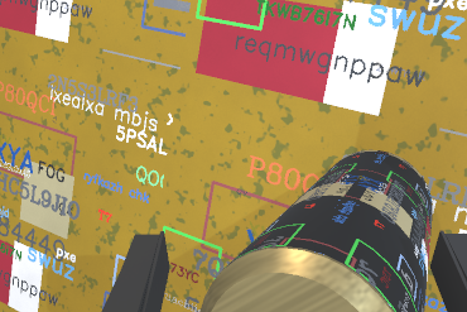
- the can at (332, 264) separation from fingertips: 1.9 centimetres
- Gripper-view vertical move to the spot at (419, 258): down
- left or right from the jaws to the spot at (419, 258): right
